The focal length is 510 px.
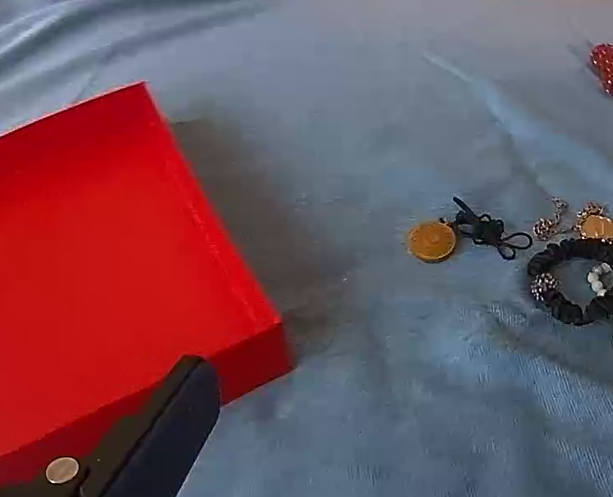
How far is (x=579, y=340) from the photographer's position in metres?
0.204

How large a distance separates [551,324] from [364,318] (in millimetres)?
88

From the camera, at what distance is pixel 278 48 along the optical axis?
435 millimetres

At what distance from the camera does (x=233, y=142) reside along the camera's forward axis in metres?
0.337

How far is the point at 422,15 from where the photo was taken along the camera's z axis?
1.550ft

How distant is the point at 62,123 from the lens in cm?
32.5

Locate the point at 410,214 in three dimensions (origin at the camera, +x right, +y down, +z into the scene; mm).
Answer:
(57, -19, 274)

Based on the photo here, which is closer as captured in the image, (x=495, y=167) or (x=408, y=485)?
(x=408, y=485)

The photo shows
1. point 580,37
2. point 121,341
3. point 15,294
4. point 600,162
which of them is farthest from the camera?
point 580,37

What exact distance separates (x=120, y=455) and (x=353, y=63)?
15.03 inches

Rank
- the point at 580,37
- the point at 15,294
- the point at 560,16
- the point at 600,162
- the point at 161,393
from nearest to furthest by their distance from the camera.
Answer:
the point at 161,393
the point at 15,294
the point at 600,162
the point at 580,37
the point at 560,16

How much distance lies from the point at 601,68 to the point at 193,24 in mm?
403

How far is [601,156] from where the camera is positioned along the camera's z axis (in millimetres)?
292

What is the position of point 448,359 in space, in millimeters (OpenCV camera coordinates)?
(60, 49, 207)

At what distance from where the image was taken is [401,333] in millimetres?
222

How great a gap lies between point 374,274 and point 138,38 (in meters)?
0.377

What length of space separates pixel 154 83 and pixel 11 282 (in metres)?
0.222

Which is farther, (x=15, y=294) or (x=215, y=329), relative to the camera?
(x=15, y=294)

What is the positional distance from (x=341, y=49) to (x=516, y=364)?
32.5cm

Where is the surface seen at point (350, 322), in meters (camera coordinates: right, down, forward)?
(0.020, 0.034, 0.230)

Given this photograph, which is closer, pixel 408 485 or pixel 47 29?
pixel 408 485

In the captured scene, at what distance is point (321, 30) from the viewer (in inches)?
17.98

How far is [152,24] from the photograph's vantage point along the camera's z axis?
0.494 meters
